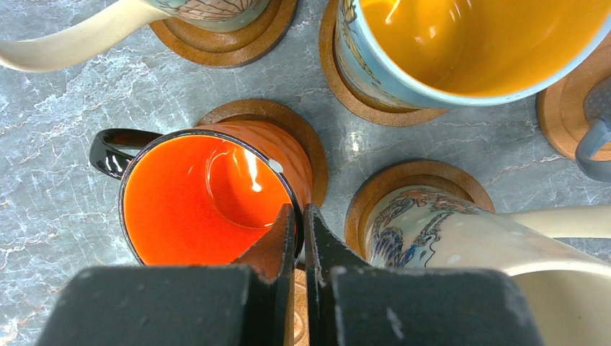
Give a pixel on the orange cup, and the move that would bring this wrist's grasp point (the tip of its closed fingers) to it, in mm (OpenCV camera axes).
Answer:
[202,202], offset (-62, 0, 43)

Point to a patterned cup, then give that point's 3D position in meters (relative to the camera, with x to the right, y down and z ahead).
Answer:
(461,238), at (0.058, 0.024, 0.114)

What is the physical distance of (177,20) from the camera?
20.7 centimetres

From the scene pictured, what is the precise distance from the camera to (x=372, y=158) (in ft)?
0.751

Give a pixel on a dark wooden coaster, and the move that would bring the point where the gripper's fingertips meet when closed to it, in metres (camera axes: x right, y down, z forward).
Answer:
(288, 119), offset (-0.010, -0.055, 0.066)

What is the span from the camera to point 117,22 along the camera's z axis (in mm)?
152

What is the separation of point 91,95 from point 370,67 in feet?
0.723

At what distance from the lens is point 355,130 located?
0.739 feet

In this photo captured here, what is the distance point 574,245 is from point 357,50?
0.781ft

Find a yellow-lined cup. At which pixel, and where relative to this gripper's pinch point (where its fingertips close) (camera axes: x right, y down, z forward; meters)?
(468, 43), offset (0.099, -0.095, 0.034)

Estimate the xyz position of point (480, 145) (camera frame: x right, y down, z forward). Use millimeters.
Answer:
(126, -20, 222)

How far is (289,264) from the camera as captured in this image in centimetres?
7.9

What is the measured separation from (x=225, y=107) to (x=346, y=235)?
0.421 feet

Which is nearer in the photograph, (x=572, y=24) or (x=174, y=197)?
(x=572, y=24)

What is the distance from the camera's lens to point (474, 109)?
21.7 cm

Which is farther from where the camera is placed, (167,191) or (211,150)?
(211,150)

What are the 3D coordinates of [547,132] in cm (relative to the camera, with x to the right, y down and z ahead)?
(16.7, -2.9, 21.2)

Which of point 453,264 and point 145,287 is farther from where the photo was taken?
point 453,264

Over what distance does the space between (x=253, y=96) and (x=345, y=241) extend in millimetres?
129

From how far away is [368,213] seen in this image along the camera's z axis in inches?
8.93

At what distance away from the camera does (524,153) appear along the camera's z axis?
0.725 feet
